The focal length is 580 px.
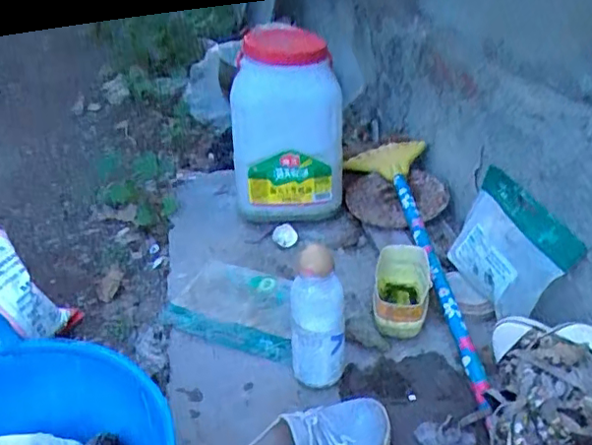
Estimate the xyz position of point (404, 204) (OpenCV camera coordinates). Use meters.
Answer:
(0.191, -0.032, 1.024)

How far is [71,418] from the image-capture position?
2.217 ft

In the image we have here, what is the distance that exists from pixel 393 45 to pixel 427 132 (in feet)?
0.874

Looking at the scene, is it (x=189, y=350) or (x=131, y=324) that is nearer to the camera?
(x=189, y=350)

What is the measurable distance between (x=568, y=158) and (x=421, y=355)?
0.322 metres

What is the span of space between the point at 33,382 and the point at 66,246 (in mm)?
517

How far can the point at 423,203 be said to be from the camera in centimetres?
104.8

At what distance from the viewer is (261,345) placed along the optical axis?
82.2 cm

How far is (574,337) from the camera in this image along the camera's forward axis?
0.655 m

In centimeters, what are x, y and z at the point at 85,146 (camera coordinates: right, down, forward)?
(-57.8, -20.9, 159.8)

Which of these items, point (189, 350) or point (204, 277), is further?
point (204, 277)

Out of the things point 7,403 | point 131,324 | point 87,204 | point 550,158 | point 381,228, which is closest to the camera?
point 7,403

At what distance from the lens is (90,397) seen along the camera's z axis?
0.670 m

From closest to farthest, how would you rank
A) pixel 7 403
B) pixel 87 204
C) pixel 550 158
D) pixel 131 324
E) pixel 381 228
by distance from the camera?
pixel 7 403 → pixel 550 158 → pixel 131 324 → pixel 381 228 → pixel 87 204

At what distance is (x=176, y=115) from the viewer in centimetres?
158.5

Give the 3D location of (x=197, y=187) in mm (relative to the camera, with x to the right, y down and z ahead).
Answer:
(-214, -76, 1265)

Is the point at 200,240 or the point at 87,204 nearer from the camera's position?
the point at 200,240

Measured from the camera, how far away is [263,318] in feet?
2.837

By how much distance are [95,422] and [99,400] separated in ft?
0.090

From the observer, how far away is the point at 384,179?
3.619ft

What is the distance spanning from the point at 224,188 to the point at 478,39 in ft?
1.849

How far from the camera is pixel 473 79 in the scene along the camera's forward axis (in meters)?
1.002

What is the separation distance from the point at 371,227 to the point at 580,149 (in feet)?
1.342
